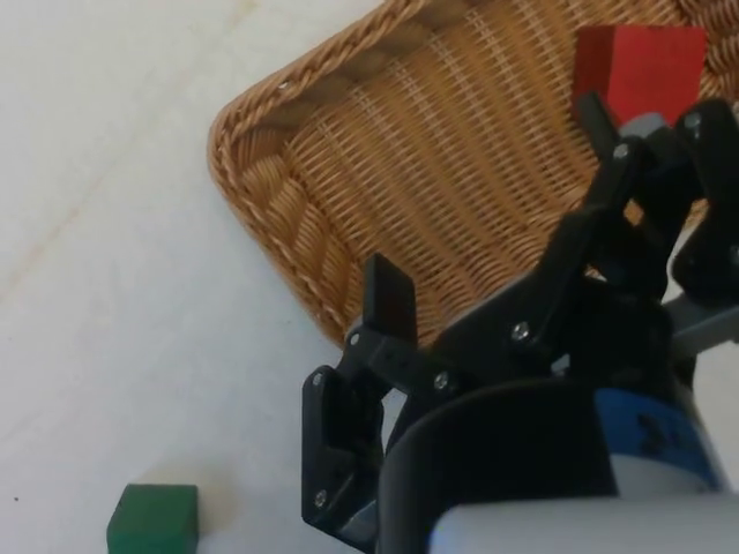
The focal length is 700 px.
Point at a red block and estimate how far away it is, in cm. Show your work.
Location: (640, 70)
Edge pixels: (574, 75), (701, 75)
Size in pixels = 701 - 574 = 127 px
Real size ≈ 6.6 cm
Depth = focal length * real size / size in pixels = 700 * 6.6 / 127 = 36.4 cm
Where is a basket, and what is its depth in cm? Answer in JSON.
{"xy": [265, 184], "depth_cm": 38.8}
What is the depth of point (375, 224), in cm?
43.0
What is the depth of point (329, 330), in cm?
40.0
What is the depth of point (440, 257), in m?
0.44
